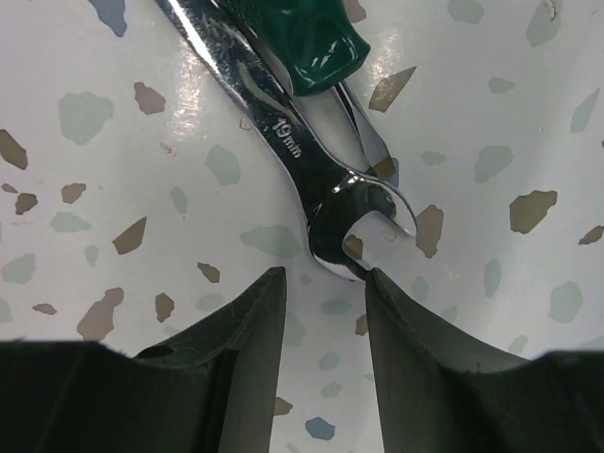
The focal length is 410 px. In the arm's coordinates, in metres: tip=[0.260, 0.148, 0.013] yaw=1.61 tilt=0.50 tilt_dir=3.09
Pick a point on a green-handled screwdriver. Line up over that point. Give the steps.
Green-handled screwdriver: at (292, 9)
Where the gripper would land: (322, 267)
Offset right in the image ≈ -0.008 m
Offset up in the image ≈ 0.085 m
Image right, in the arm's axes = (cos(yaw), sin(yaw)) = (cos(1.61), sin(1.61)) = (-0.039, 0.999)
Image up, in the arm's axes = (-sin(yaw), cos(yaw)) = (-0.999, -0.039)
Move = offset right × image right + offset up × image up = -0.008 × (-0.039, 0.999) + 0.085 × (-0.999, -0.039) = (-0.085, -0.011) m
New position = tip + move = (0.260, 0.148) + (-0.085, -0.011) = (0.175, 0.137) m
Distance to move = √((-0.085)² + (-0.011)²) = 0.086 m
Lined up already (within 0.02 m)? 0.086 ≥ 0.02, so no
